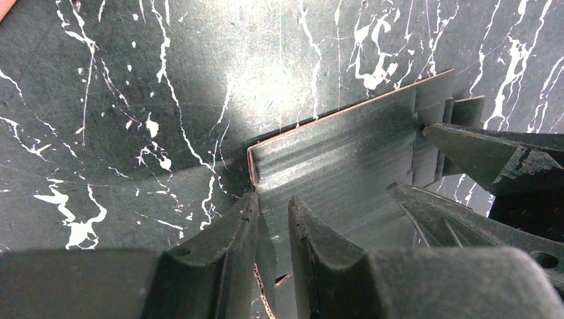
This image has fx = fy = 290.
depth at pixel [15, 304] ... 2.9 cm
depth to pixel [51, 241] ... 15.8 cm
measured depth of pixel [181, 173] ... 16.5 cm
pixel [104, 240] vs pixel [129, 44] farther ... pixel [104, 240]
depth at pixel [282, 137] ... 17.6 cm
